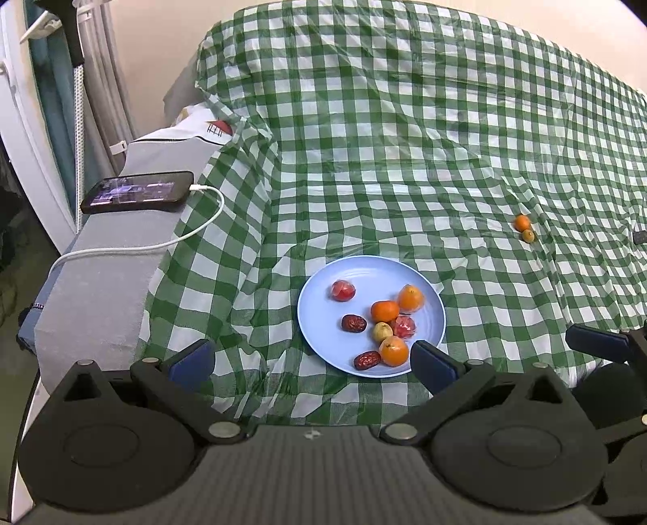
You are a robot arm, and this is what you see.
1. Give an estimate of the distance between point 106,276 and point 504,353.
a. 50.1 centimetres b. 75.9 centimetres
a
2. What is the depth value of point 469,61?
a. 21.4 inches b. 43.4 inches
a
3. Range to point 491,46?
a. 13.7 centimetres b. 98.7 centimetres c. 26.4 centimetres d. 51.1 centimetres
d
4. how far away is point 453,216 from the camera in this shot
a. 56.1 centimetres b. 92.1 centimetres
a
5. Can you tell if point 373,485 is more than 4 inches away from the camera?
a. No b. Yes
a
